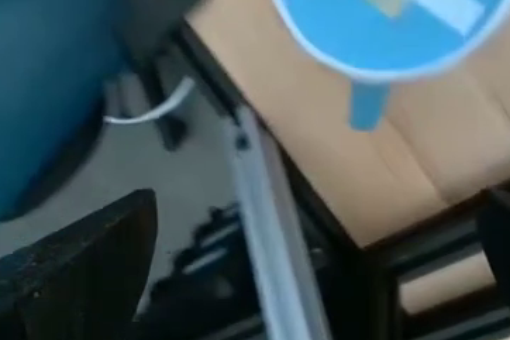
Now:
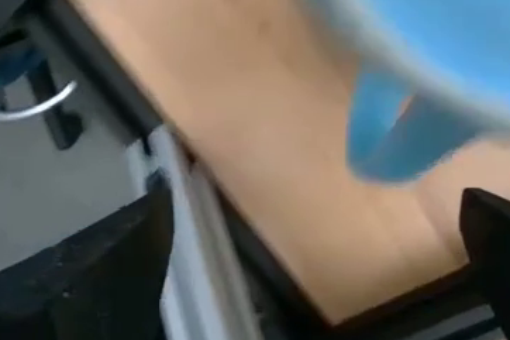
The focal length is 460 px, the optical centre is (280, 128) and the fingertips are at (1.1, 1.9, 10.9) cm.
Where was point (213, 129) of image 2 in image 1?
[275, 105]
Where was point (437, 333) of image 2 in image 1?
[430, 246]
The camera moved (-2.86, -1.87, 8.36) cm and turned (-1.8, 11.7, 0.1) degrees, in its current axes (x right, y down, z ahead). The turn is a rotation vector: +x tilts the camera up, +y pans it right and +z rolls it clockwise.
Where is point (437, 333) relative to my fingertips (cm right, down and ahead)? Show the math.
In image 1: (430, 246)
Lens distortion: small
With the camera's turn undone = (430, 246) rotated by (1.8, -11.7, -0.1) degrees = (331, 226)
Parallax in y = 226 - 333 = -107 px
Pixels from centre = 226 - 128 = 98 px
Depth = (focal length × move down - pixels from centre × move ahead) / parallax = (460 × (-1.87) - 98 × 8.36) / (-107) = (-860.2 - 819.28) / (-107) = -1679.48 / (-107) = 15.7 cm
Right of the camera = (x - centre x) × depth / focal length = (437 - 280) × 15.7 / 460 = 5.4 cm
Down from the camera = (y - centre y) × depth / focal length = (333 - 128) × 15.7 / 460 = 7.0 cm
Offset = (right, down, depth) - fingertips = (5.4, 7.0, 15.7) - (1.1, 1.9, 10.9) = (4.3, 5.1, 4.8) cm
Between the fingers? no
